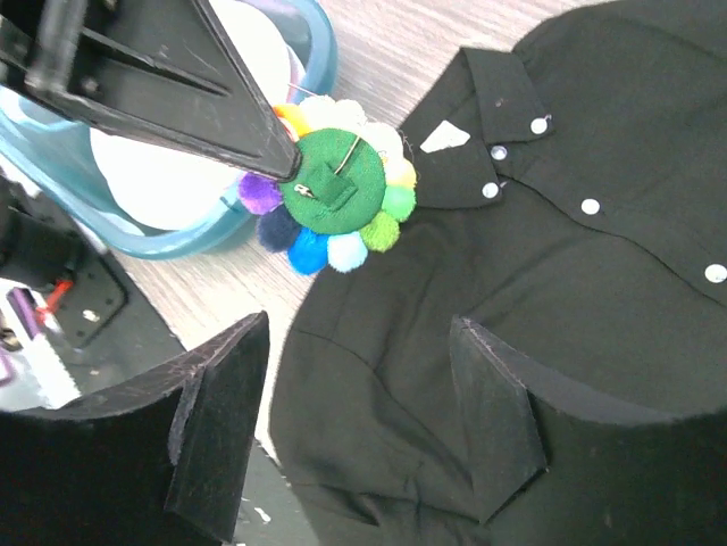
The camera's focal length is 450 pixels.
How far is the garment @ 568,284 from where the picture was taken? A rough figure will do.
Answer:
Approx. 30 centimeters
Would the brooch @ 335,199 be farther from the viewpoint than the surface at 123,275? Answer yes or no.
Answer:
No
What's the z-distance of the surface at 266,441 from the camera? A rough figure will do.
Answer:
Approx. 34 centimeters
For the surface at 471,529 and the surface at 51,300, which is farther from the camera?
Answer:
The surface at 51,300
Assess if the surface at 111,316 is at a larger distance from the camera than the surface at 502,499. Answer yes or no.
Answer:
Yes
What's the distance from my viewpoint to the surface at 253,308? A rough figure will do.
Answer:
Approx. 38 centimeters
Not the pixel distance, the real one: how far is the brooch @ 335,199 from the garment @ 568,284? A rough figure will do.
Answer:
Approx. 20 centimeters
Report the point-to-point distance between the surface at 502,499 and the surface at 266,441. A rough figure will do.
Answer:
Approx. 28 centimeters
